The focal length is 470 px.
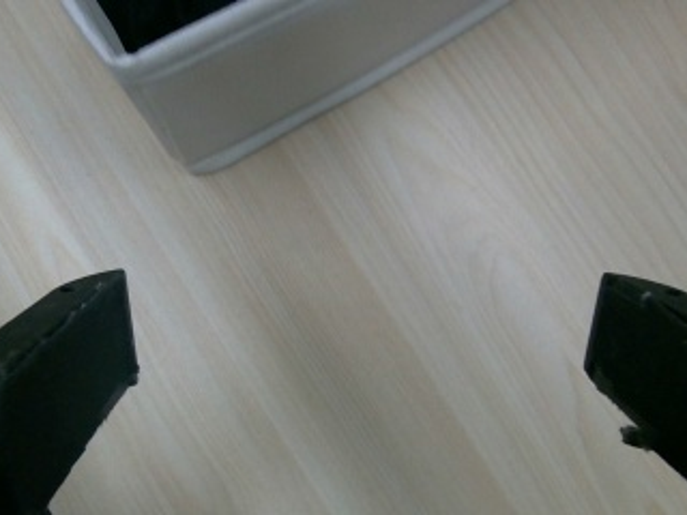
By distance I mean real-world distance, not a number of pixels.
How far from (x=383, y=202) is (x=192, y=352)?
12.6 centimetres

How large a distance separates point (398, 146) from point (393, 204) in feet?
0.107

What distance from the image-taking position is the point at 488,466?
248 mm

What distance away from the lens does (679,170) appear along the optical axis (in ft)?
0.937

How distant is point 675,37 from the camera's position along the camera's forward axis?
0.967ft

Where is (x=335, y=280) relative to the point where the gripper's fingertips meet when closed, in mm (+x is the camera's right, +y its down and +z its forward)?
(-6, 3, 132)

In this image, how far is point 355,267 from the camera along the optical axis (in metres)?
0.246

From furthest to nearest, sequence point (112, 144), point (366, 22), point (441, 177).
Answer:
1. point (441, 177)
2. point (112, 144)
3. point (366, 22)

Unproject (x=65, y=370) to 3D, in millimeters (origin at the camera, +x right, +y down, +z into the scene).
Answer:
(-41, 17, 66)

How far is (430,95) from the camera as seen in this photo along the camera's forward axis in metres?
0.264

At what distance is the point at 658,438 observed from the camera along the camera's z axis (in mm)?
77

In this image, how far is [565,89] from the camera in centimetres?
27.8

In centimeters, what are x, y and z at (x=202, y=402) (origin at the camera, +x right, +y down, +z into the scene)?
(-7.0, 7.2, 22.7)

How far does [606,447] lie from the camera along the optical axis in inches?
10.25

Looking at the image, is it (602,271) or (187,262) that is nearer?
(187,262)

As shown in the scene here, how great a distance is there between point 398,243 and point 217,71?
12.9 centimetres

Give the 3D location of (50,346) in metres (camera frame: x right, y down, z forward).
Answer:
(-0.042, 0.013, 0.063)

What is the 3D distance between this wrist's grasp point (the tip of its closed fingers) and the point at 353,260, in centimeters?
13.4

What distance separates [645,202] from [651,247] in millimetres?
26

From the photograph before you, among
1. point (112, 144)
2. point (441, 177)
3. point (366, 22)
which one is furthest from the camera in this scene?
point (441, 177)

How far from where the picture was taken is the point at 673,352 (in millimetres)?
73

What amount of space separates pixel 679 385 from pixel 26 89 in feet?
0.930

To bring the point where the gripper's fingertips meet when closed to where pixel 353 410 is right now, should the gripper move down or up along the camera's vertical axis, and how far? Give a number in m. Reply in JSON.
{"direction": "down", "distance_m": 0.070}

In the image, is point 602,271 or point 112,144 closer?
point 112,144

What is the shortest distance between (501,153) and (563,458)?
0.169 metres

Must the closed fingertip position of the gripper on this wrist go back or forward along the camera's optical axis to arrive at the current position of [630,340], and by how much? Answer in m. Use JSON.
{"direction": "back", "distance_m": 0.032}

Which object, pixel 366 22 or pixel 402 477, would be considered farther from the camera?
pixel 402 477
